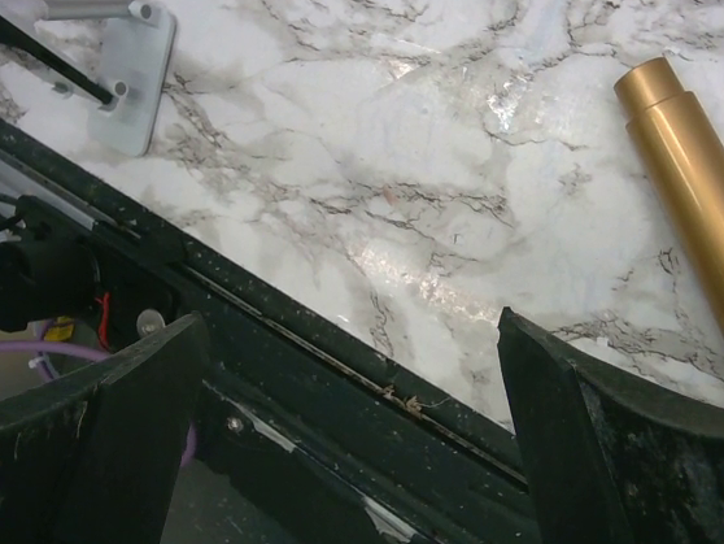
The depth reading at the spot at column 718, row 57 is 233 mm.
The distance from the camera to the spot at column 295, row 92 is 333 mm.
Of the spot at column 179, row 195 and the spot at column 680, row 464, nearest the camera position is the spot at column 680, row 464.
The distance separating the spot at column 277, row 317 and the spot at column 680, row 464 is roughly 317 mm.
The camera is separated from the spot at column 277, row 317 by 363 mm.
